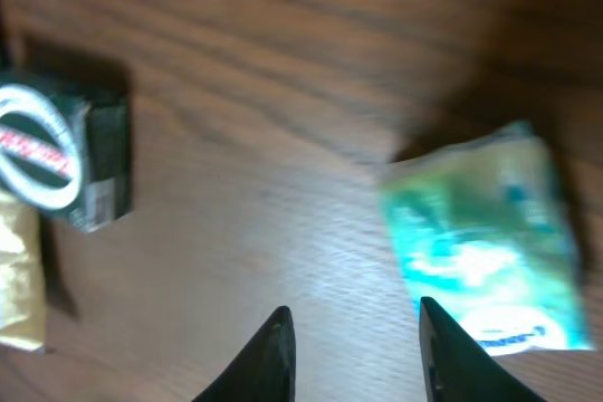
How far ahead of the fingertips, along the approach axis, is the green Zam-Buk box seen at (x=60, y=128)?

77 mm.

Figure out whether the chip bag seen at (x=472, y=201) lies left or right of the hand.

Right.

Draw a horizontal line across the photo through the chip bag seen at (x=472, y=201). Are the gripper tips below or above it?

Below.

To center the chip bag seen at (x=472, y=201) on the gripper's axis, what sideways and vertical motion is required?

Right 40 mm, then up 23 mm.

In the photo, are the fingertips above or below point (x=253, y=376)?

Above.

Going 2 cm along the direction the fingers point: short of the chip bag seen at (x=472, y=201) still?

Yes.

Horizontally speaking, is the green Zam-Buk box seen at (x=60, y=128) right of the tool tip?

No.

